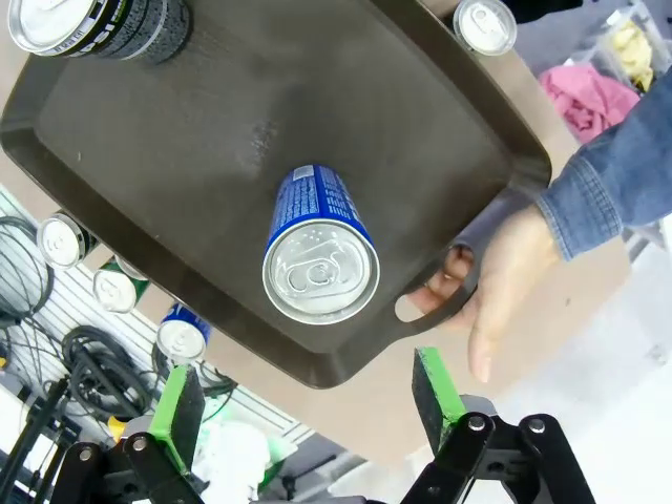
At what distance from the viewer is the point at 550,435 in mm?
84

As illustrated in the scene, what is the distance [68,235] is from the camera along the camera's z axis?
0.291 metres

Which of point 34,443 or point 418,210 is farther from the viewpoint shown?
point 34,443

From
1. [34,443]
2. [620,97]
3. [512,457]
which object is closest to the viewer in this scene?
[512,457]

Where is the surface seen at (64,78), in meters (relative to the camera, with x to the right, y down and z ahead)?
(-0.214, -0.143, 0.221)

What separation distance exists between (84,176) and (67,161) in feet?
0.070

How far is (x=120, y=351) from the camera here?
0.678 metres

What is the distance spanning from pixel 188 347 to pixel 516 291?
29.8 centimetres

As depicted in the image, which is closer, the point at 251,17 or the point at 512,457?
the point at 512,457

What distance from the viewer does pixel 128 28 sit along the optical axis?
142mm

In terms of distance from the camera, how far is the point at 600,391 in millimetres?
1300

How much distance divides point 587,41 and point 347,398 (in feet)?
4.972

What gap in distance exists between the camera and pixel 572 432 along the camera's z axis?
1267 millimetres

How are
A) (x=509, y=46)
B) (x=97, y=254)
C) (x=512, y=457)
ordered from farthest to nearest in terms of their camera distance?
(x=97, y=254), (x=509, y=46), (x=512, y=457)

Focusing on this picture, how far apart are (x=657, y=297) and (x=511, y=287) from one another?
176.3 cm

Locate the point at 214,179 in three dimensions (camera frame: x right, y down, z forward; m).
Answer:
(-0.093, -0.062, 0.278)

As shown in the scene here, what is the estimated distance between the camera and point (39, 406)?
0.706 metres

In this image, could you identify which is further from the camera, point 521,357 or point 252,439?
point 252,439

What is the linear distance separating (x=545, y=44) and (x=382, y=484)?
2.070 metres

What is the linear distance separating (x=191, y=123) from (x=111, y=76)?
7.7cm

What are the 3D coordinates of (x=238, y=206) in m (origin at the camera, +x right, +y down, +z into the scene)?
(-0.076, -0.042, 0.290)

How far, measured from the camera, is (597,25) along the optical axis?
1051mm

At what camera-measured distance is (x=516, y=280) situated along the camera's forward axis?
0.249 m
